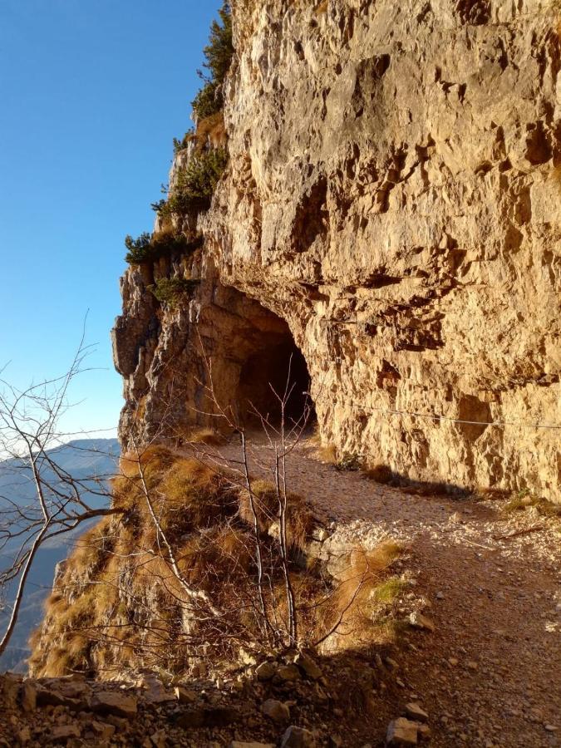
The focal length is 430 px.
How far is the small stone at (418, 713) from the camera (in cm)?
351.6
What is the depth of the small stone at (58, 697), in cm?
310.0
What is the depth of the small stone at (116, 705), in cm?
314.6
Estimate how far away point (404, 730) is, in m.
3.252
